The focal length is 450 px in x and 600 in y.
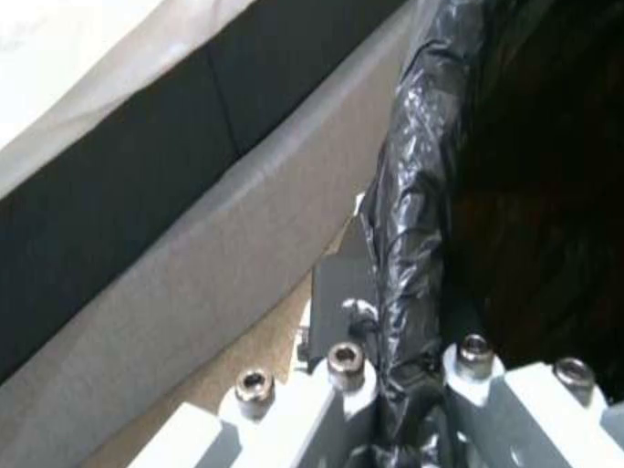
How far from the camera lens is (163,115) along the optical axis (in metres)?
0.484

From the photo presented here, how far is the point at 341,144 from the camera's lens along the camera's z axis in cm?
65.8

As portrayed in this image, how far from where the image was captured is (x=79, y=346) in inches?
19.95

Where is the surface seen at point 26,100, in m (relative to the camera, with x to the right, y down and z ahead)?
(-0.218, -0.076, 0.347)

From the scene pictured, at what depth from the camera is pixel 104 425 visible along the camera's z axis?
57.0 centimetres

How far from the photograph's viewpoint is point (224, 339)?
621mm

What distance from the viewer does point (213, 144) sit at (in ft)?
1.784

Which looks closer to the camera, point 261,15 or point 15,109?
point 15,109

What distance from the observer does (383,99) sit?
719 millimetres

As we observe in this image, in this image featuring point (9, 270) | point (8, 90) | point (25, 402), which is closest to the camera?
point (8, 90)

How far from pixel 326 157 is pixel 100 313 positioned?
0.323 m

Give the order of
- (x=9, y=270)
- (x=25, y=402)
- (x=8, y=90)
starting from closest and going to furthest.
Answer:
(x=8, y=90) < (x=9, y=270) < (x=25, y=402)

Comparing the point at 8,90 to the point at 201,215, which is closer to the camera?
the point at 8,90

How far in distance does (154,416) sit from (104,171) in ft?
0.869

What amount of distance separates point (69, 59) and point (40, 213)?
0.384 ft

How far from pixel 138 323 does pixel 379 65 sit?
17.64 inches

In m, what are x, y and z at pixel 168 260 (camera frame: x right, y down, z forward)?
(-0.168, 0.024, 0.531)

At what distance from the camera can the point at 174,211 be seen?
1.735ft

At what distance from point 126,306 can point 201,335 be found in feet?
0.354

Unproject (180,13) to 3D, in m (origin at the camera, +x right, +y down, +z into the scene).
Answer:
(-0.127, -0.160, 0.442)

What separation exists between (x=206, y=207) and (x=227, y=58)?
133 millimetres

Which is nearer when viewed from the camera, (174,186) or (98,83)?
(98,83)

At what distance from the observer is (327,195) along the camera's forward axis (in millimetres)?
655
